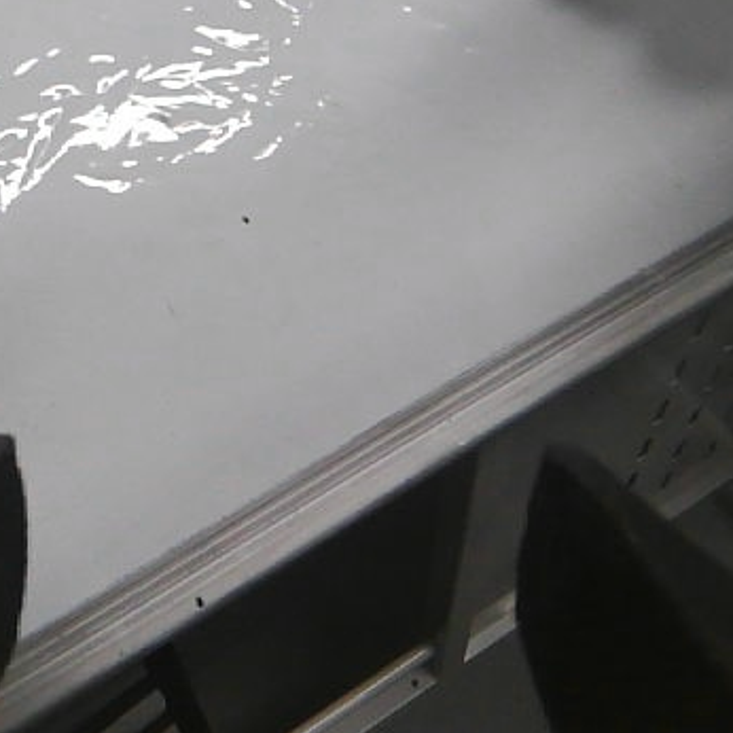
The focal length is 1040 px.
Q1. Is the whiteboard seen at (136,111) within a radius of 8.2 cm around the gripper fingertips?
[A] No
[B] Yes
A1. A

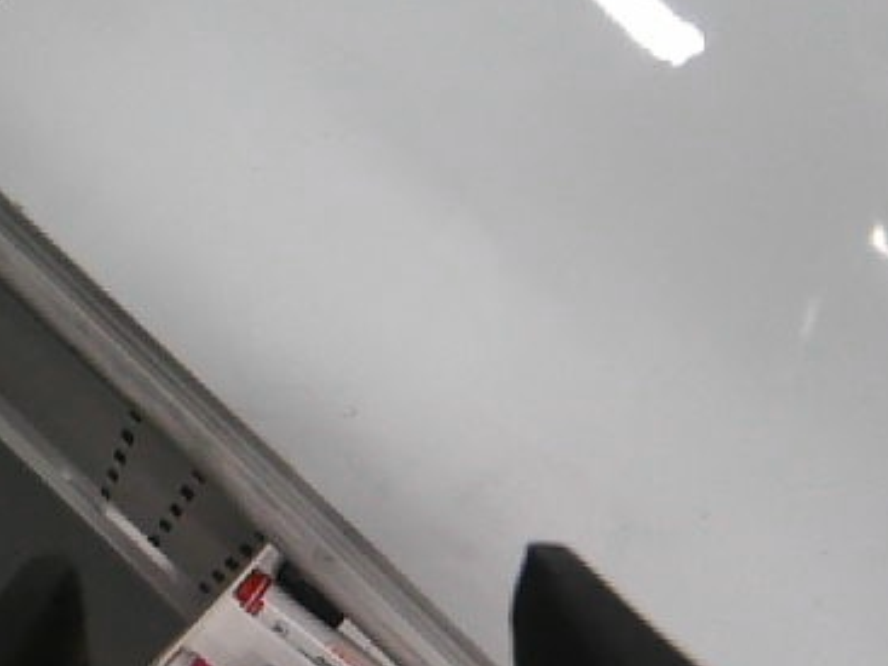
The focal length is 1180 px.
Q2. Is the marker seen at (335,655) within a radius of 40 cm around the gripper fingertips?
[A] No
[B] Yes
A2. B

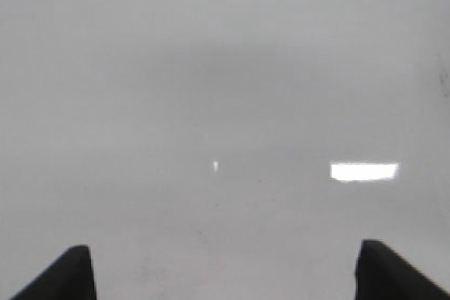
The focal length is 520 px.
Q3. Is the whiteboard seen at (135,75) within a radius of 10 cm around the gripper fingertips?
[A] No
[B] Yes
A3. A

